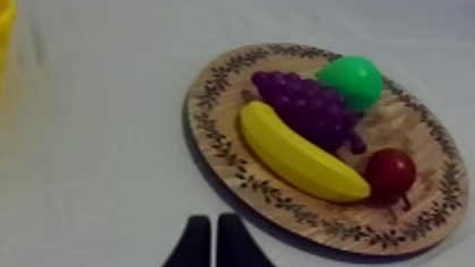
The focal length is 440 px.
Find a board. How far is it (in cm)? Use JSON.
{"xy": [215, 122], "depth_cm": 43.8}
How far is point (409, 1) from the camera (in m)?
0.93
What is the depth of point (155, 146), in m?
0.41
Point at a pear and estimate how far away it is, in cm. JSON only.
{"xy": [348, 81], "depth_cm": 46.1}
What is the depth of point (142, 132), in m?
0.42
